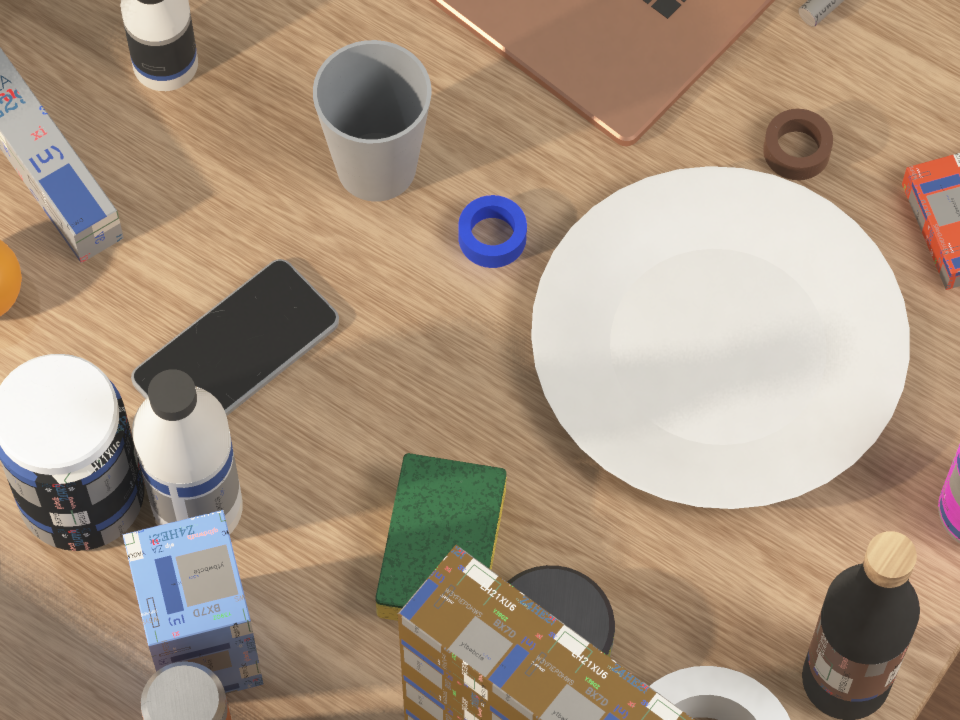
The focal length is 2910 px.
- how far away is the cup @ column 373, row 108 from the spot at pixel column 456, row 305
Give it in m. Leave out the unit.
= 0.16
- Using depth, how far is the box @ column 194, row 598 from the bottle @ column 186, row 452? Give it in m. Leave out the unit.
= 0.09
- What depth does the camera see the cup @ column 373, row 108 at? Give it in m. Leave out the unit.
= 2.10
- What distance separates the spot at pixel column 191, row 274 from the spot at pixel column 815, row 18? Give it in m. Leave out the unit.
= 0.50
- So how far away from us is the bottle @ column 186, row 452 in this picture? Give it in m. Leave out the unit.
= 1.86
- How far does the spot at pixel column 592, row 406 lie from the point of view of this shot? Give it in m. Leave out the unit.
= 2.03
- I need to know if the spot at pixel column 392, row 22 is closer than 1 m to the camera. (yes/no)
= no
